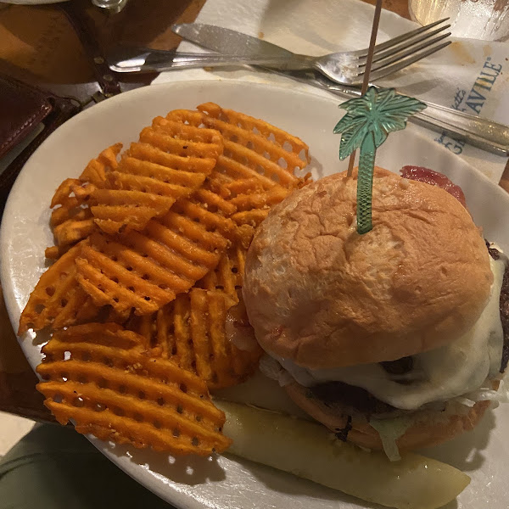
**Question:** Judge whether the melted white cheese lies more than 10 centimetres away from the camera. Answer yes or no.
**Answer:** yes

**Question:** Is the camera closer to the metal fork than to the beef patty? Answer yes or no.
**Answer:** no

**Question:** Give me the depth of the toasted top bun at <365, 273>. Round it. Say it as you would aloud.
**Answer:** twenty-eight centimetres

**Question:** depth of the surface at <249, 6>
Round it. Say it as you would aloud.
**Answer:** forty-eight centimetres

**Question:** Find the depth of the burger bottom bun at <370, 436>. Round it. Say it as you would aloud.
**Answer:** thirty-two centimetres

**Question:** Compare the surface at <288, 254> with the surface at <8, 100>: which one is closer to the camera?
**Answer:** the surface at <288, 254>

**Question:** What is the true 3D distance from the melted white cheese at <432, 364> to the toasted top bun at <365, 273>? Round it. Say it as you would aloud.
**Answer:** five centimetres

